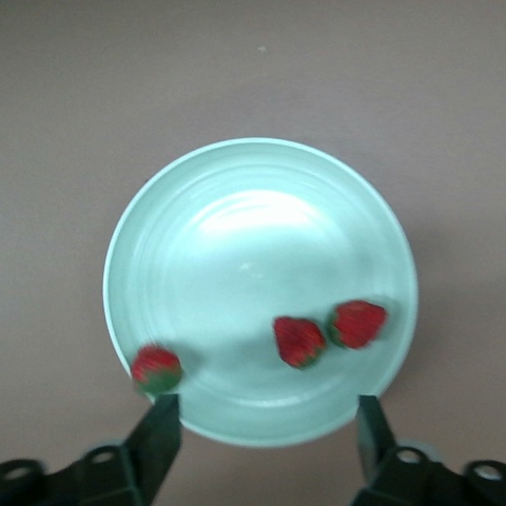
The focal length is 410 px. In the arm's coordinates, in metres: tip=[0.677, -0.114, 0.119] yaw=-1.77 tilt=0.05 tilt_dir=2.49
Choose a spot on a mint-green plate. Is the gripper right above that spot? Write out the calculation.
Mint-green plate: pixel (252, 231)
Going straight down, the gripper lands at: (281, 334)
Gap right in the image ≈ -0.018 m
Gap up in the image ≈ 0.065 m
Image right, in the arm's axes = (cos(yaw), sin(yaw)) = (cos(-1.77), sin(-1.77)) = (-0.198, -0.980)
Image up, in the arm's axes = (-sin(yaw), cos(yaw)) = (0.980, -0.198)
Move = gap right * image right + gap up * image up = -0.018 * (-0.198, -0.980) + 0.065 * (0.980, -0.198) = (0.067, 0.005) m
Target = tip + move = (0.677, -0.114) + (0.067, 0.005) = (0.744, -0.109) m
Distance to move = sqrt(0.067^2 + 0.005^2) = 0.067 m
Lined up (within 0.02 m)? 0.067 >= 0.02, so no
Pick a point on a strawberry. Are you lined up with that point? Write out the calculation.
Strawberry: pixel (302, 343)
Going straight down, the gripper lands at: (281, 334)
Gap right in the image ≈ 0.013 m
Gap up in the image ≈ -0.004 m
Image right, in the arm's axes = (cos(yaw), sin(yaw)) = (cos(-1.77), sin(-1.77)) = (-0.198, -0.980)
Image up, in the arm's axes = (-sin(yaw), cos(yaw)) = (0.980, -0.198)
Move = gap right * image right + gap up * image up = 0.013 * (-0.198, -0.980) + (-0.004) * (0.980, -0.198) = (-0.006, -0.012) m
Target = tip + move = (0.677, -0.114) + (-0.006, -0.012) = (0.671, -0.126) m
Distance to move = sqrt((-0.006)^2 + (-0.012)^2) = 0.013 m
Lined up (within 0.02 m)? 0.013 < 0.02, so yes
